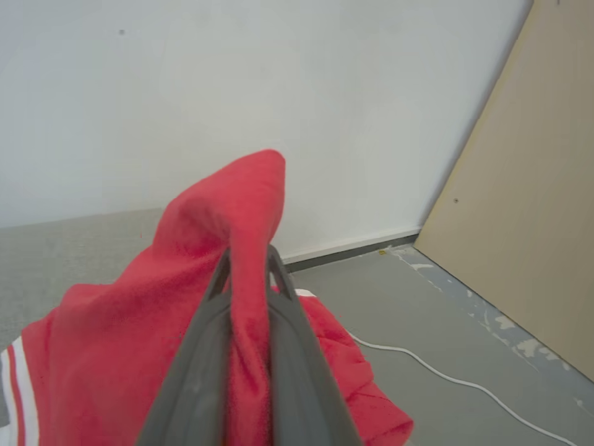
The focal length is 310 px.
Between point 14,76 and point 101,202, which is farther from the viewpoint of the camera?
point 101,202

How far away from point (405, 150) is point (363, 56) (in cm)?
27.4

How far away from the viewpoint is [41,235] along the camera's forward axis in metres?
0.303

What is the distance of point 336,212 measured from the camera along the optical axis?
79.2cm

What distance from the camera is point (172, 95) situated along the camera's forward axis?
0.478m

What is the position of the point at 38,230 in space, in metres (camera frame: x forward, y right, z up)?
(0.310, -0.293, -0.007)

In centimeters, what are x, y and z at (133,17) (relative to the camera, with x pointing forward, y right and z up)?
(40.8, -22.3, 28.3)

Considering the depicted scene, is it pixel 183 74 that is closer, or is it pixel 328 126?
pixel 183 74

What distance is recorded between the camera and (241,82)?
52.4cm

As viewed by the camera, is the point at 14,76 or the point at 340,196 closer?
the point at 14,76

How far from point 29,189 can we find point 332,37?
56.6cm

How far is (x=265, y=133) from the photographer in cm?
58.9

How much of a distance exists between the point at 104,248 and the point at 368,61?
1.897ft

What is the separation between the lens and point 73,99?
0.413 m

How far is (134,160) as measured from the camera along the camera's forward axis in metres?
0.491

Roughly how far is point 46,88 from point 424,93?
73.1 cm

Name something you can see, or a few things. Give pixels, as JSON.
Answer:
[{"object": "soft red garment", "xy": [112, 346]}]

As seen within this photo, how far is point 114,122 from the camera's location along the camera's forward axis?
453 mm
